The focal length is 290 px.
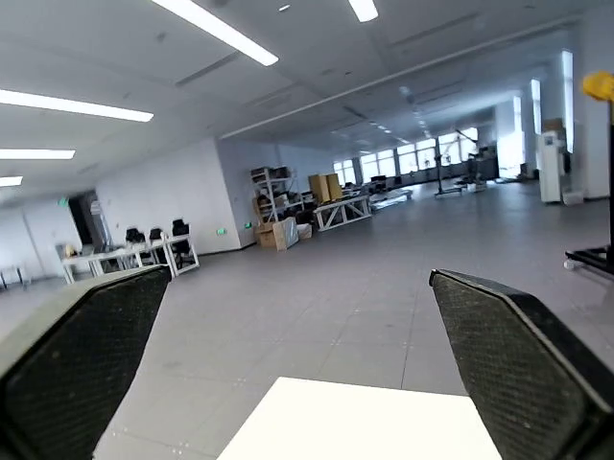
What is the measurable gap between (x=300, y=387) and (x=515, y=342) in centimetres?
54.3

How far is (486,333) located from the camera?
0.229ft

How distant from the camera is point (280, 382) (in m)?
0.572

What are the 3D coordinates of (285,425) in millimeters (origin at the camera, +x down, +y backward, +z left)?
(277, -465, 34)

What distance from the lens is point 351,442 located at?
407 mm

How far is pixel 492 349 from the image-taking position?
2.68 inches

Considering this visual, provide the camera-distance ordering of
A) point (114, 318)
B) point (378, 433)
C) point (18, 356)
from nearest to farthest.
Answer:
point (18, 356) → point (114, 318) → point (378, 433)

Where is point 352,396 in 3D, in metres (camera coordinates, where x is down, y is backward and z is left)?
(0.245, -0.493, -0.077)

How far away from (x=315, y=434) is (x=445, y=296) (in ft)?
1.423

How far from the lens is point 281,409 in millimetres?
502

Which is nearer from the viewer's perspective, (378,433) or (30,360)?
(30,360)

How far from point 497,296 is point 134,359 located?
0.093 m

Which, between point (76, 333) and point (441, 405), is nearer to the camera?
point (76, 333)

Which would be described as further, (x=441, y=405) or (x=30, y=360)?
(x=441, y=405)

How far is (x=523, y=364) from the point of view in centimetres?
5.9

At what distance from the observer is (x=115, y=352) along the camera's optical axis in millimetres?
71

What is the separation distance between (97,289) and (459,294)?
0.299ft

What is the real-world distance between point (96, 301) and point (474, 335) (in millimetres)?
91

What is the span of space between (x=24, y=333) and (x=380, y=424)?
468 mm

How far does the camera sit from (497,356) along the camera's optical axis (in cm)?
6.6

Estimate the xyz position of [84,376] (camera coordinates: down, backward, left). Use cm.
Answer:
(2.7, -6.2, 4.7)

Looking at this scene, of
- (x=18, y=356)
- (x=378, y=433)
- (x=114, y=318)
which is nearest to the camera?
(x=18, y=356)

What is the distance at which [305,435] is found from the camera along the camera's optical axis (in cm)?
43.7
